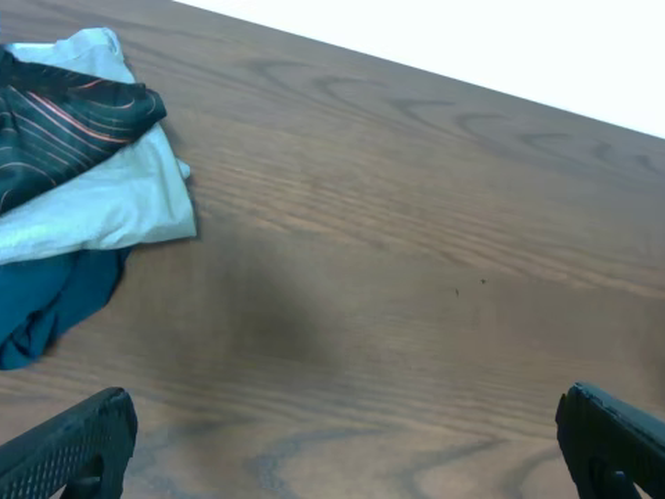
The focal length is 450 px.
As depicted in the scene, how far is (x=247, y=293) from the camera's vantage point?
408 millimetres

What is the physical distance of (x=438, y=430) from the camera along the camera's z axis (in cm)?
38.1

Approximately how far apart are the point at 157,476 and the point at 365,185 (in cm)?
34.6

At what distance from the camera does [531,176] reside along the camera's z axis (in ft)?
1.98

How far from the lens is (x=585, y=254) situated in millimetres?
547

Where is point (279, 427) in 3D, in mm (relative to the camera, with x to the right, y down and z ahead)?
(-41, 139, 352)

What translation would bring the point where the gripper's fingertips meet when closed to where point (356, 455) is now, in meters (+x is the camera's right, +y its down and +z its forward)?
(0.017, 0.129, 0.260)

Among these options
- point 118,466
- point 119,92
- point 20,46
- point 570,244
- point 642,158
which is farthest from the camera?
point 642,158

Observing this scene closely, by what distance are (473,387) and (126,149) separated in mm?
368

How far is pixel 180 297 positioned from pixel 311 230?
0.14m

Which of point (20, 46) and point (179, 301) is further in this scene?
point (20, 46)

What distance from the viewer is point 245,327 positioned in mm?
390

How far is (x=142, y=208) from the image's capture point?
0.35 meters

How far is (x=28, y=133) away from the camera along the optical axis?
12.30 inches

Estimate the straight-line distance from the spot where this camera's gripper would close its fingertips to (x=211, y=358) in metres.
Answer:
0.30

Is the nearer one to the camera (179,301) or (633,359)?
(179,301)

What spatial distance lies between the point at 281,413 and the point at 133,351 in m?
0.13

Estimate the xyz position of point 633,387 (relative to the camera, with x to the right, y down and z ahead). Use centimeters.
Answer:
(31.6, 14.5, 45.6)

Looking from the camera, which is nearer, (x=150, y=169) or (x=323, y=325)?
(x=150, y=169)

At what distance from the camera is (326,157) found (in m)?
0.53

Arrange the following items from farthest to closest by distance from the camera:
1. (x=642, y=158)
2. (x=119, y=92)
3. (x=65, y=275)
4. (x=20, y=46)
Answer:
(x=642, y=158)
(x=20, y=46)
(x=119, y=92)
(x=65, y=275)

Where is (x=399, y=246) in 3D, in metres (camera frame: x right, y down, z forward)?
(0.072, -0.004, 0.480)

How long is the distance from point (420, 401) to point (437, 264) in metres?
0.15

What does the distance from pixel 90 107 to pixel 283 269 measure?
0.671ft

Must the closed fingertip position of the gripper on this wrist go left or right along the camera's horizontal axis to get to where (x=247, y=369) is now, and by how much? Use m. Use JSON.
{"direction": "left", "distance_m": 0.072}

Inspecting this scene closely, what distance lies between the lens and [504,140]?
63.2cm

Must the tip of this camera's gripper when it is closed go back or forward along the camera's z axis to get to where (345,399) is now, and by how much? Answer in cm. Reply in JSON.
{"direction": "forward", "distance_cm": 28.2}
